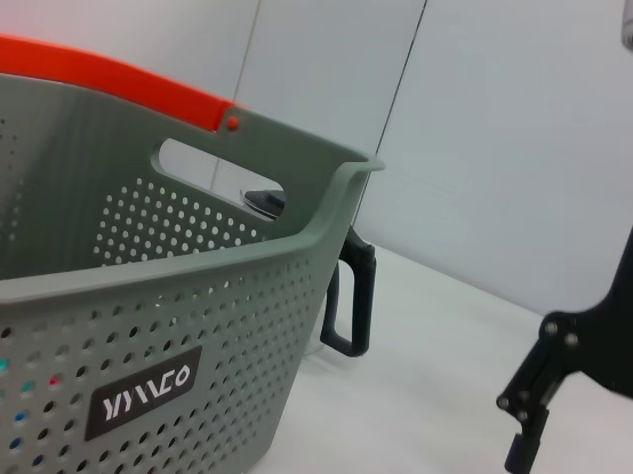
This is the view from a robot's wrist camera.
Comparing point (606, 177) and point (357, 224), the smaller distance from the camera belongs to point (606, 177).
Point (149, 24) appears at a camera distance of 54.0 centimetres.
The estimated depth of point (50, 131) from the camera is 47.4 centimetres.
Looking at point (322, 370) and point (375, 468), the camera sits closer to point (375, 468).
In camera coordinates, point (194, 383) has a depth of 29.3 centimetres.
A string stretched from point (375, 468) to point (194, 383) would measure 20.2 centimetres.
The distance separating point (606, 177) and point (149, 24) is roughly 59.1 centimetres.
